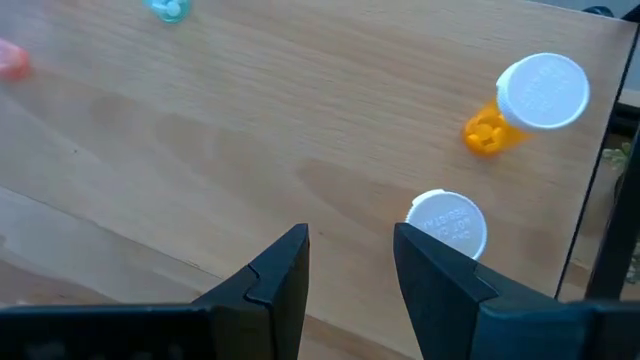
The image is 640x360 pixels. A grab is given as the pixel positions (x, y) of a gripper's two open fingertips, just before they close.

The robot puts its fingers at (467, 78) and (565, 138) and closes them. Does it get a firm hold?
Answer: Yes

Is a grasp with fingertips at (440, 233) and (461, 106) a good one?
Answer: No

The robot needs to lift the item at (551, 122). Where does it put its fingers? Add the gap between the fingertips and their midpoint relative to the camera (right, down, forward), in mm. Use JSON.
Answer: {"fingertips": [[468, 74], [549, 163]], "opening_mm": 50, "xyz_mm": [77, -27, 136]}

